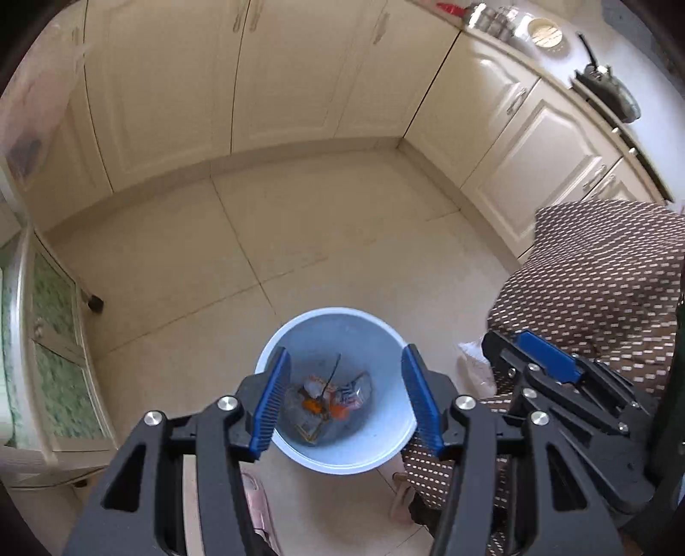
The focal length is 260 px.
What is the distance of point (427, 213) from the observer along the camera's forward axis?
101.8 cm

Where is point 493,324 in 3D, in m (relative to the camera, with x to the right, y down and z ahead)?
(0.212, 0.056, 0.333)

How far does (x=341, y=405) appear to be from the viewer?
1.606ft

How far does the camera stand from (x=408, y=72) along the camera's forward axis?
2.574 feet

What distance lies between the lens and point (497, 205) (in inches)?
36.94

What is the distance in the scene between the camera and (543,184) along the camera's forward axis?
0.729 meters

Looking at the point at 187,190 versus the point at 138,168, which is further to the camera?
the point at 187,190

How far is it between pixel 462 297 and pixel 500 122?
2.341ft

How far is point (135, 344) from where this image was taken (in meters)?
0.478

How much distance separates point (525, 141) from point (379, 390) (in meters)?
0.992

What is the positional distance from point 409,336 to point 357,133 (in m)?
0.857

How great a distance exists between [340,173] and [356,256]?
0.399 metres

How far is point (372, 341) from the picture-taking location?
1.424 feet

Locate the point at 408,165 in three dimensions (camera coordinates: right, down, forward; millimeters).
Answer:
(309, -589, 1170)

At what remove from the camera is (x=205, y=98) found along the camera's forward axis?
20.47 inches

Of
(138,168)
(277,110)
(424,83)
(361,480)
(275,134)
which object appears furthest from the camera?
(424,83)

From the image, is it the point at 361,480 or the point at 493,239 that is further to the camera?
the point at 493,239

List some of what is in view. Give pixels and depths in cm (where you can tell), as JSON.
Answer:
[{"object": "pink slipper", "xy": [256, 501], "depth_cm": 37.5}, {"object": "glass-fronted cupboard", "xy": [56, 342]}, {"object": "dark pan", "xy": [607, 89]}, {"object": "pale blue bin", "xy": [296, 329], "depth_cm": 37.5}]
